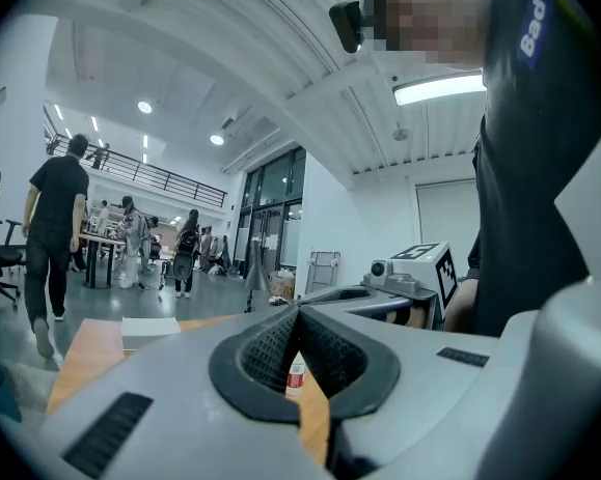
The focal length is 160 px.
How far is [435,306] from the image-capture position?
10.5 centimetres

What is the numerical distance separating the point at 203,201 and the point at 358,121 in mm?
4776

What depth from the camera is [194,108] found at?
2.72 metres

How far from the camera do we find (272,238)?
4009 millimetres

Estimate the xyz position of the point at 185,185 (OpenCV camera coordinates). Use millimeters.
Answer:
(-3556, -1656, 3995)

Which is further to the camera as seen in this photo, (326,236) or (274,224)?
(274,224)

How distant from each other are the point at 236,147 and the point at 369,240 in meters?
4.62

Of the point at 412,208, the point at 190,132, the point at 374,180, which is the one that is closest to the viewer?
the point at 412,208

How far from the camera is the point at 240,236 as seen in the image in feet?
14.94

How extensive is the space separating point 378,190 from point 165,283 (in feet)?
14.15

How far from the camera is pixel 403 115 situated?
131.8 cm

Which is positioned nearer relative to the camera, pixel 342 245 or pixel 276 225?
pixel 342 245

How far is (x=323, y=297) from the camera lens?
13.9 cm

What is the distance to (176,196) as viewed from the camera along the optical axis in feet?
12.68

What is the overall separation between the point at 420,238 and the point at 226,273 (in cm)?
447.2

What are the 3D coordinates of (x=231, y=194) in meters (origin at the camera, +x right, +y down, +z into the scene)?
(-2.247, -1.483, 4.742)

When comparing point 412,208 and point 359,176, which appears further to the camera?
point 359,176

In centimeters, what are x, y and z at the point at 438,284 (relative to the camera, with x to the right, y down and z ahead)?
(12.2, 4.1, 11.1)

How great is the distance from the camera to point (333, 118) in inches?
60.74

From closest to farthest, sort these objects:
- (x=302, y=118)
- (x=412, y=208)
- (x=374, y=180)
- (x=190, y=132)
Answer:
(x=302, y=118), (x=412, y=208), (x=374, y=180), (x=190, y=132)

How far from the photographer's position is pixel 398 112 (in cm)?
129.3

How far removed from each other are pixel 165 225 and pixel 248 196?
2.82m

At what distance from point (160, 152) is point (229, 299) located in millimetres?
4781
